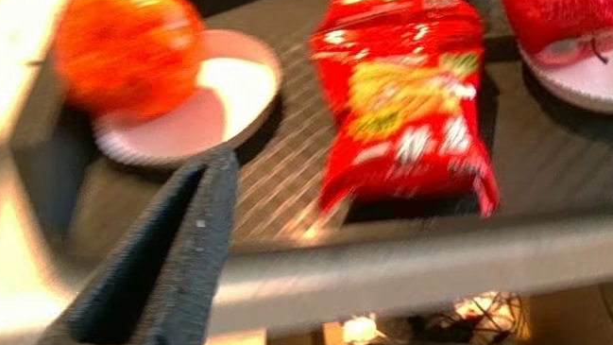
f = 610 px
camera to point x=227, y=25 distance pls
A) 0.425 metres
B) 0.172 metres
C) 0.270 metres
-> A
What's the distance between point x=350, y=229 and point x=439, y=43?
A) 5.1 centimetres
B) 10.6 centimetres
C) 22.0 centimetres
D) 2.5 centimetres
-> B
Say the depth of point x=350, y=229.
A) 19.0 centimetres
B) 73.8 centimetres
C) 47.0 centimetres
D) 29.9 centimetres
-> D
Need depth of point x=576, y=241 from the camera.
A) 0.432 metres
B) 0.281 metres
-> B
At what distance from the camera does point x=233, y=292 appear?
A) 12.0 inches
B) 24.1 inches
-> A
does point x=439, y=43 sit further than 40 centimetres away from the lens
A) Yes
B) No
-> B
